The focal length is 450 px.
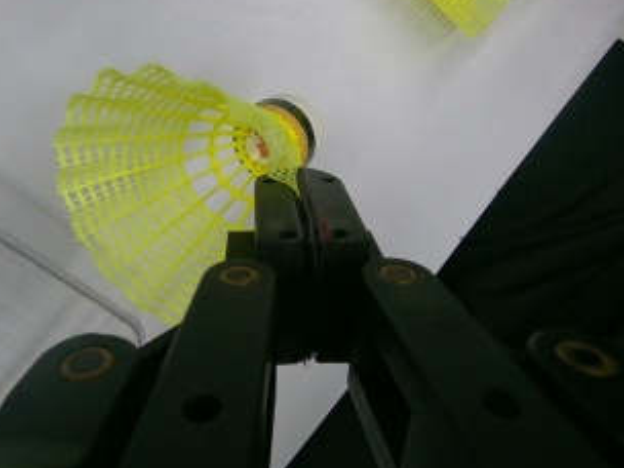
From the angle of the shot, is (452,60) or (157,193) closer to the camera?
(157,193)

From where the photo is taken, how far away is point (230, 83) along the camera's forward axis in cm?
21.3

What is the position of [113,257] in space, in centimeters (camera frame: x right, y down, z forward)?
(-6.5, 0.8, 14.0)

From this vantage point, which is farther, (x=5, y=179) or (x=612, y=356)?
(x=5, y=179)

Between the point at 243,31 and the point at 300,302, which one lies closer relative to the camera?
the point at 300,302

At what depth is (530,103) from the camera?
0.921ft

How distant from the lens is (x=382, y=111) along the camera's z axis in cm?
24.6

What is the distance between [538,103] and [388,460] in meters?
0.270

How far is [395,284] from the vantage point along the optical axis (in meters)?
0.079

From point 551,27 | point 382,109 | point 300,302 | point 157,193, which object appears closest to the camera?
point 300,302

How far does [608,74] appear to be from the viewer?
0.356m

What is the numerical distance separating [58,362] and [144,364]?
0.012 meters

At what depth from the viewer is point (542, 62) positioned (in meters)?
0.280

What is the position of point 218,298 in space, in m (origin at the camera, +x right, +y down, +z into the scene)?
(-0.015, 0.011, 0.072)

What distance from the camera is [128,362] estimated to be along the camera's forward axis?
5.9cm

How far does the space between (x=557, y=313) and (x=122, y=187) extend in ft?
1.164

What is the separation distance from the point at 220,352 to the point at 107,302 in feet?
0.559

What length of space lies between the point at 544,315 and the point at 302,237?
34.5cm

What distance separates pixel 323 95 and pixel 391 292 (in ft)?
0.577

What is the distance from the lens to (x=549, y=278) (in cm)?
37.5

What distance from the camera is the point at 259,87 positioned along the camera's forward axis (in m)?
0.219

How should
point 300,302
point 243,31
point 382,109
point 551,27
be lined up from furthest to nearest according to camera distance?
point 551,27, point 382,109, point 243,31, point 300,302

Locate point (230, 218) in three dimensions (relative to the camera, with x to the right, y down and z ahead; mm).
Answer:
(-30, -6, 160)
